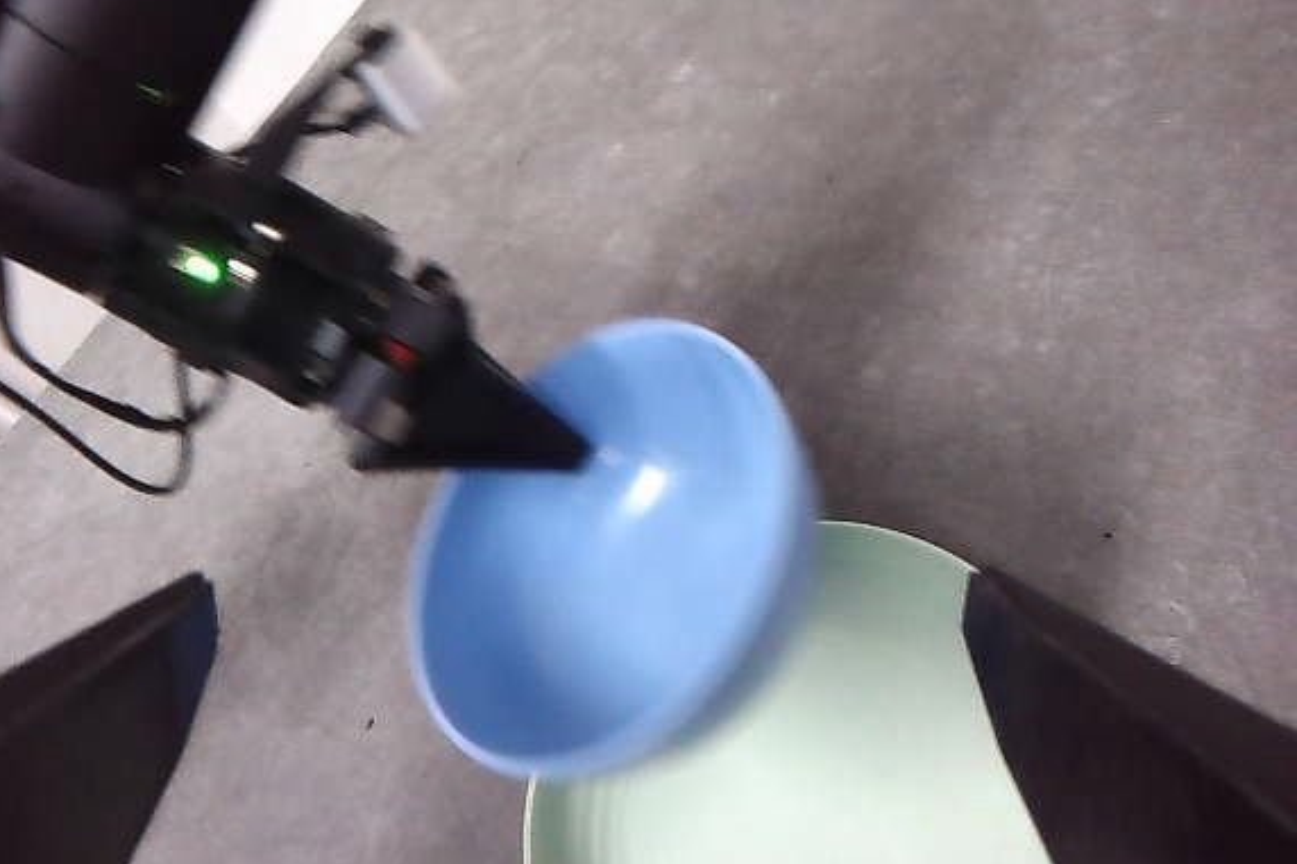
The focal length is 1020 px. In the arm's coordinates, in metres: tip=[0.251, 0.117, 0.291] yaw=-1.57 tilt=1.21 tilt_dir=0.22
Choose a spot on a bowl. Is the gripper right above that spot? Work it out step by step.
Bowl: pixel (606, 545)
Where the gripper would land: below the image
Offset right in the image ≈ -0.087 m
Offset up in the image ≈ 0.138 m
Image right, in the arm's axes = (cos(yaw), sin(yaw)) = (cos(-1.57), sin(-1.57)) = (0.001, -1.000)
Image up, in the arm's axes = (-sin(yaw), cos(yaw)) = (1.000, 0.001)
Move = offset right × image right + offset up × image up = -0.087 × (0.001, -1.000) + 0.138 × (1.000, 0.001) = (0.138, 0.087) m
Goal = tip + move = (0.251, 0.117) + (0.138, 0.087) = (0.389, 0.204) m
Length of the move = √(0.138² + 0.087²) = 0.163 m
Lined up (within 0.02 m)? 0.163 ≥ 0.02, so no
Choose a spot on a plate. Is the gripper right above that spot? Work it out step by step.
Plate: pixel (865, 769)
Where the gripper would land: below the image
Offset right in the image ≈ -0.033 m
Offset up in the image ≈ 0.083 m
Image right, in the arm's axes = (cos(yaw), sin(yaw)) = (cos(-1.57), sin(-1.57)) = (0.001, -1.000)
Image up, in the arm's axes = (-sin(yaw), cos(yaw)) = (1.000, 0.001)
Move = offset right × image right + offset up × image up = -0.033 × (0.001, -1.000) + 0.083 × (1.000, 0.001) = (0.083, 0.033) m
Goal = tip + move = (0.251, 0.117) + (0.083, 0.033) = (0.334, 0.150) m
Length of the move = √(0.083² + 0.033²) = 0.089 m
Lined up (within 0.02 m)? 0.089 ≥ 0.02, so no
